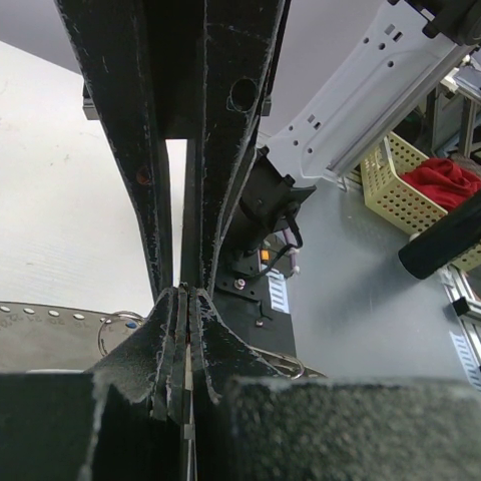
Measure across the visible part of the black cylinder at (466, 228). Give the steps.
Actual size ≈ 6.4 cm
Endpoints: (454, 210), (476, 244)
Size in pixels = √((476 - 454)² + (244 - 210)²) = 40 px
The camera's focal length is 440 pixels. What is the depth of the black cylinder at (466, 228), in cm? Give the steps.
Depth = focal length · actual size / size in pixels = 440 · 6.4 / 40 = 70.4 cm
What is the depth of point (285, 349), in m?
0.528
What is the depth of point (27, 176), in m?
0.508
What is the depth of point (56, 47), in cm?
67.3
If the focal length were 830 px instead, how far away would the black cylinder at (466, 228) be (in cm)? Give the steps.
Depth = focal length · actual size / size in pixels = 830 · 6.4 / 40 = 132.8 cm
